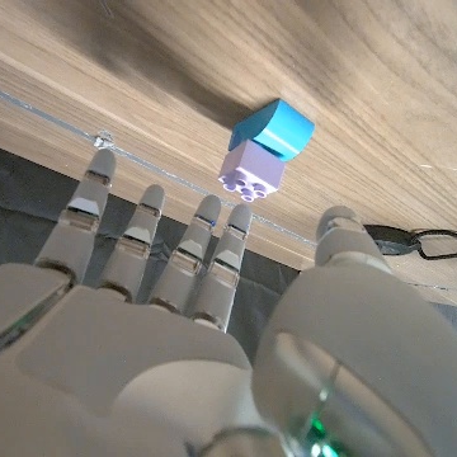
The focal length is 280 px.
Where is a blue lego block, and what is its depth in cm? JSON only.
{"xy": [277, 127], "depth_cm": 17.0}
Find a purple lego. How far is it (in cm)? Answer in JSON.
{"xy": [251, 173], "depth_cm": 17.8}
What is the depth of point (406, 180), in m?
0.21
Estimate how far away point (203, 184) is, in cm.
35.8
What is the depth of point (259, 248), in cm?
68.2
